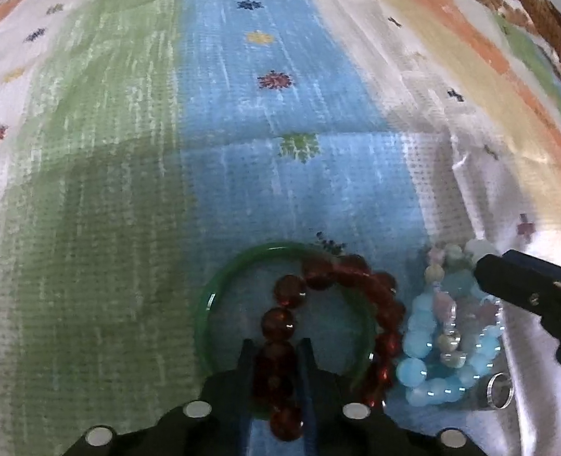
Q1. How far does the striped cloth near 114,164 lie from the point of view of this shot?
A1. 5.5 inches.

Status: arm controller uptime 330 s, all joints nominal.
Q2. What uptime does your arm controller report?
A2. My arm controller reports an uptime of 330 s.

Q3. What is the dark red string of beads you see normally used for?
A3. Wearing as jewelry

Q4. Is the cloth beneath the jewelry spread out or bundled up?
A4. Spread out

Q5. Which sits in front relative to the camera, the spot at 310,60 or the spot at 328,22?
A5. The spot at 310,60.

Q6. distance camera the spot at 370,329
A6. 4.8 inches.

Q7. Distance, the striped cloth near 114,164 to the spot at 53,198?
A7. 1.4 inches.

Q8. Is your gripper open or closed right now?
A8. My gripper looks nearly closed, with only a narrow gap between its fingers.

